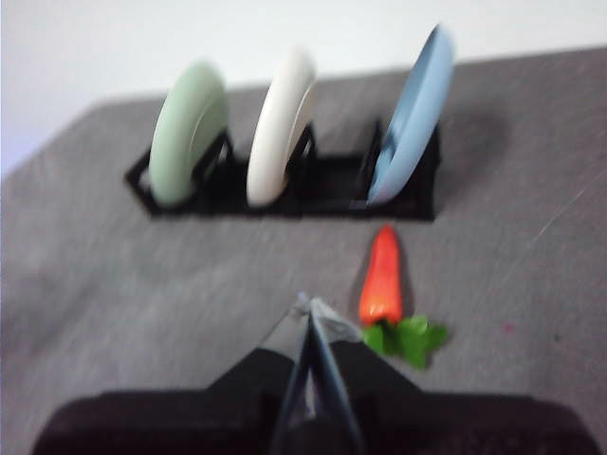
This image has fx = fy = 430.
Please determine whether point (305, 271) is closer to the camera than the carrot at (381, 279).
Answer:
No.
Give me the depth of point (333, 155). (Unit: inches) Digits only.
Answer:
22.8
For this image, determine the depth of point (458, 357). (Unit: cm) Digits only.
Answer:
36.3
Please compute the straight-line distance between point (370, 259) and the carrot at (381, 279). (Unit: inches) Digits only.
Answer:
2.5
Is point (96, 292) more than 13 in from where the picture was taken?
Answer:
Yes.
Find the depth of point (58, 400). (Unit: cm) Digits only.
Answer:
43.3
